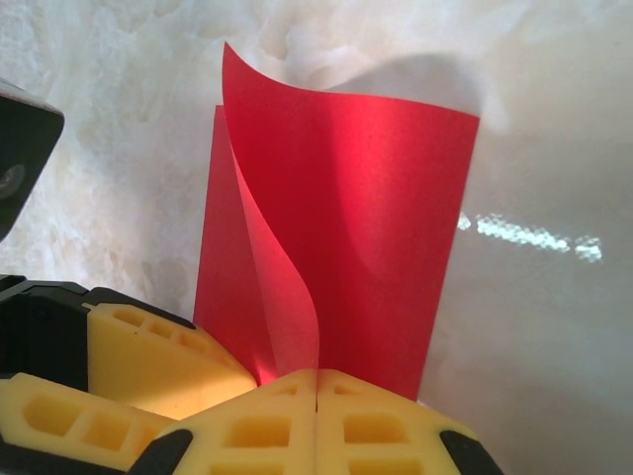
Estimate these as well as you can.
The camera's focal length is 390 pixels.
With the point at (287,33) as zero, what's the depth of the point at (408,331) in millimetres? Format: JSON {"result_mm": -22}
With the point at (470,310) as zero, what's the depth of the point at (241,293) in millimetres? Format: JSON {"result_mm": 48}
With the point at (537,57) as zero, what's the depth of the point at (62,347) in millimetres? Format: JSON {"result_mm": 40}
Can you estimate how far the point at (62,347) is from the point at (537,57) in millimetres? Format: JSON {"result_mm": 144}
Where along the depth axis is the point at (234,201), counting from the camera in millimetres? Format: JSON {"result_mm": 135}
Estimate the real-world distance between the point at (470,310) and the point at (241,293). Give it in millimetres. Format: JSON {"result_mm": 77}
